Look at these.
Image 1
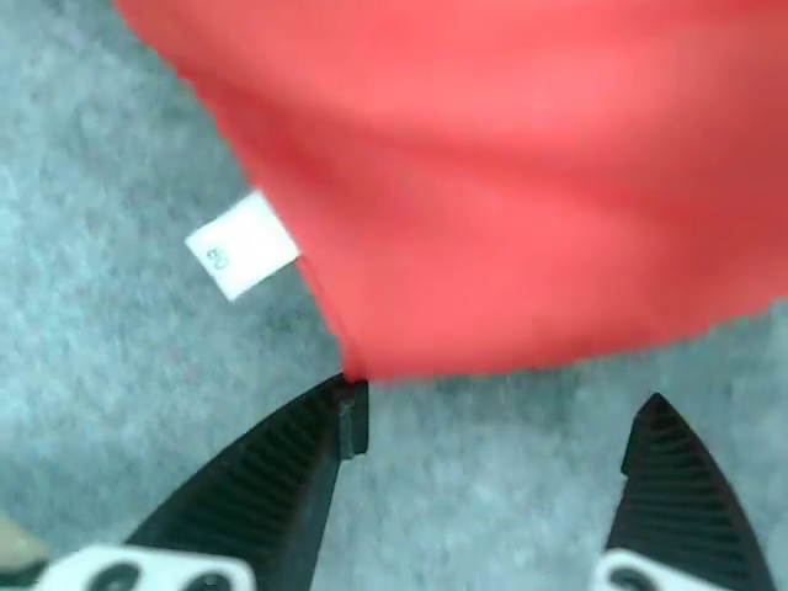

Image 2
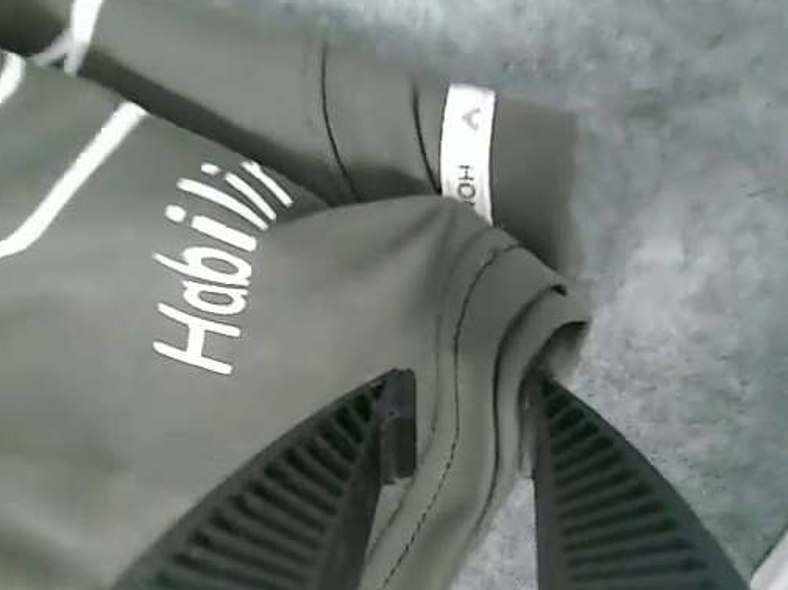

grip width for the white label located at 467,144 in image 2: 1.1 centimetres
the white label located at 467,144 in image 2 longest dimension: 2.5 centimetres
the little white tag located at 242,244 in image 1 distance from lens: 13.4 centimetres
